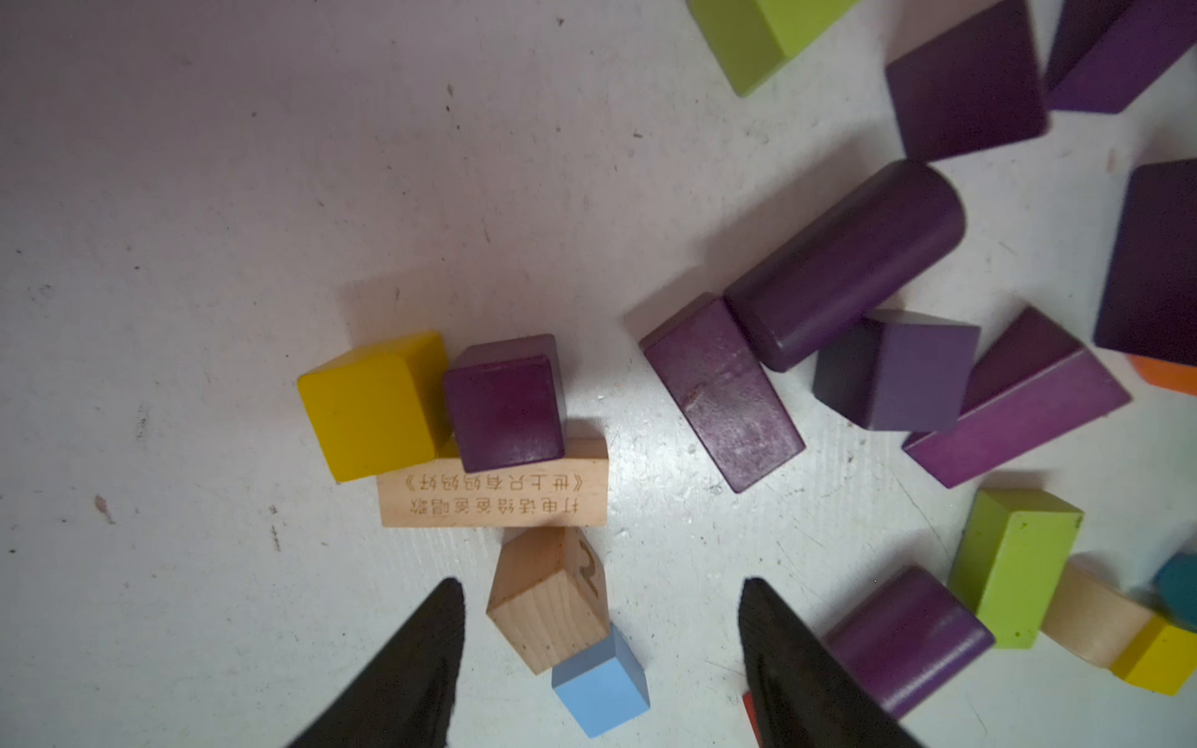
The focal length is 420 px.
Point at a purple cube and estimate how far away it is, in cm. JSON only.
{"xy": [700, 356], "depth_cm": 12.8}
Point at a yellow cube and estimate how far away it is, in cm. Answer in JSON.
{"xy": [371, 396], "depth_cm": 10.9}
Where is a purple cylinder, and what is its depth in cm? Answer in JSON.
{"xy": [912, 637], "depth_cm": 15.3}
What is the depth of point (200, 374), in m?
0.135
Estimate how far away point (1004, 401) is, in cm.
13.9
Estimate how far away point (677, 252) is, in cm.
13.4
